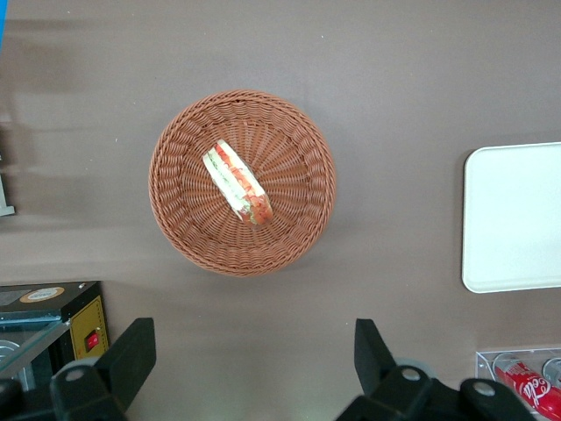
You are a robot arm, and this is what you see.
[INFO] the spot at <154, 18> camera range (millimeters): 541
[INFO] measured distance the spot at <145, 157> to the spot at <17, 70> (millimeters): 241
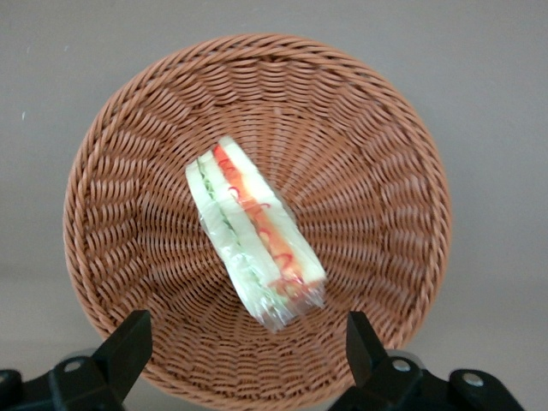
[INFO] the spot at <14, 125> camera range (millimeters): 289
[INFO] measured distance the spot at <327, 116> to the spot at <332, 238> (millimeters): 105
